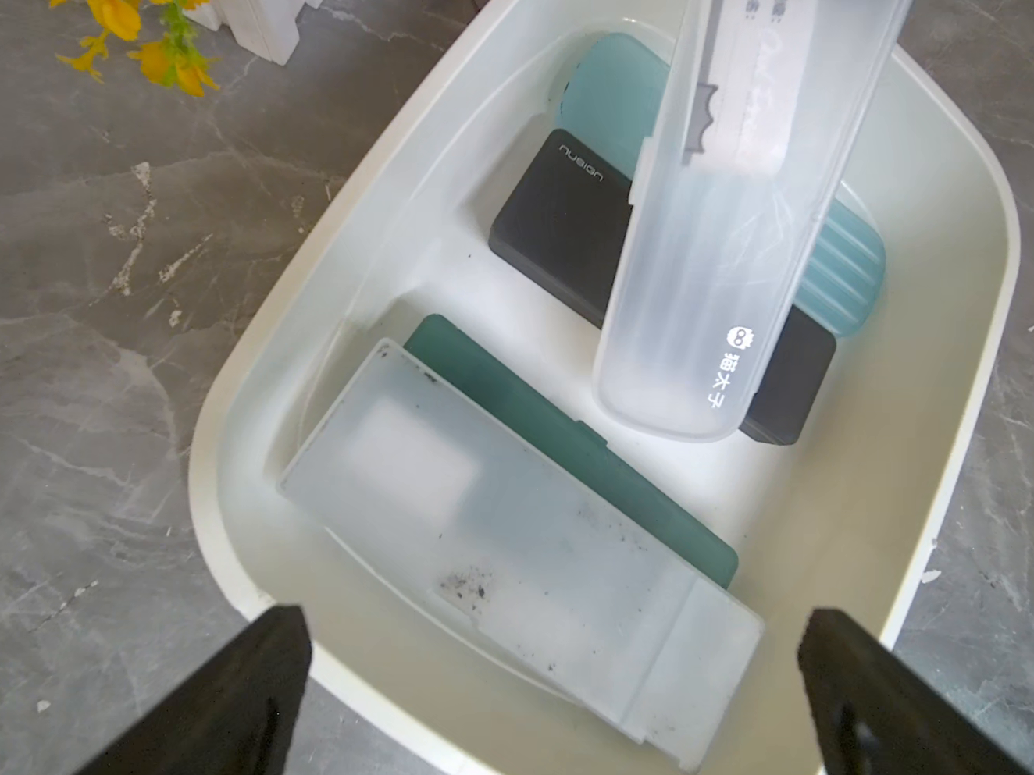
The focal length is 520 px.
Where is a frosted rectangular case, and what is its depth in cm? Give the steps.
Pixel: (471, 523)
Opposite edges: (326, 416), (723, 714)
Span in pixels = sqrt((723 - 326)**2 + (714 - 416)**2) = 496 px
Actual span ~ 20.8 cm
Distance = focal length * actual span / span in pixels = 520 * 20.8 / 496 = 21.8 cm
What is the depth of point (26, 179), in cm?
24.0
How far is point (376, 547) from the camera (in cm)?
20.6
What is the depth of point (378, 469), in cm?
21.0
